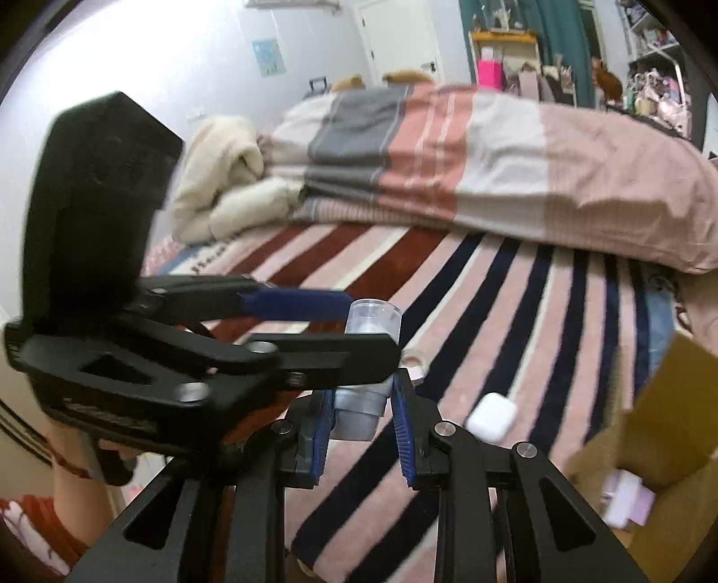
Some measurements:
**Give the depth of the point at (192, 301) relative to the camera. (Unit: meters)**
Approximately 0.11m.

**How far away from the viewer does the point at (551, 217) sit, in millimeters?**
Approximately 351mm.

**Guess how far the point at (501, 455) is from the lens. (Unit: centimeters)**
Approximately 7cm.

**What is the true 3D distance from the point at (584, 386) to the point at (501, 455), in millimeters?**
Approximately 277mm.

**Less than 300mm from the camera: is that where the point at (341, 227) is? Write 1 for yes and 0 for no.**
0

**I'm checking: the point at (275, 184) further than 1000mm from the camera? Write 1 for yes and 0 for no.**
0

